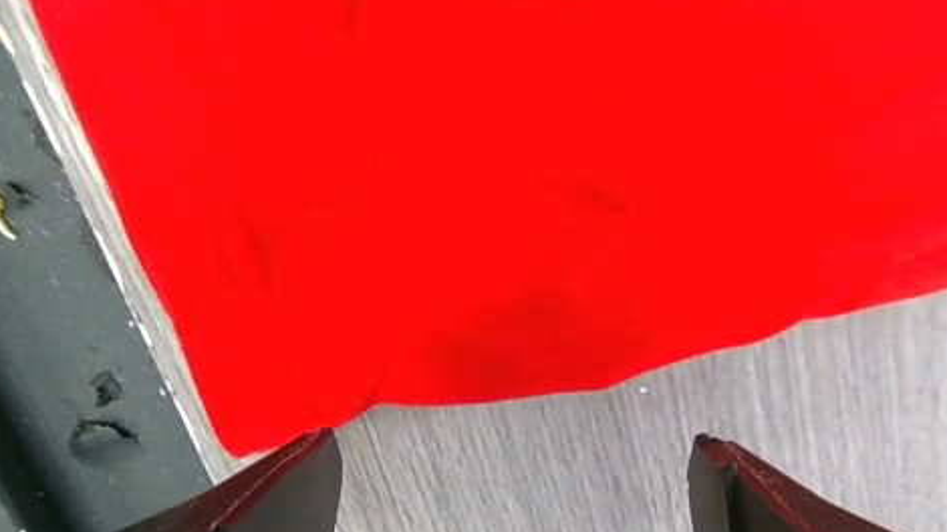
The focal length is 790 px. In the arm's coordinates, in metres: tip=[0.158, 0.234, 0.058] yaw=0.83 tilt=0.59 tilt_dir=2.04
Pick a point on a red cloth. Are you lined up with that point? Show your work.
Red cloth: at (440, 140)
Where the gripper would land: (478, 382)
Gap right in the image: about -0.007 m
Gap up in the image: about 0.057 m
Image right, in the arm's axes = (cos(yaw), sin(yaw)) = (cos(0.83), sin(0.83)) = (0.675, 0.738)
Image up, in the arm's axes = (-sin(yaw), cos(yaw)) = (-0.738, 0.675)
Move = gap right * image right + gap up * image up = -0.007 * (0.675, 0.738) + 0.057 * (-0.738, 0.675) = (-0.047, 0.033) m
Target = tip + move = (0.158, 0.234) + (-0.047, 0.033) = (0.111, 0.267) m
Distance to move = sqrt((-0.047)^2 + 0.033^2) = 0.057 m
Lined up (within 0.02 m)? 0.057 >= 0.02, so no
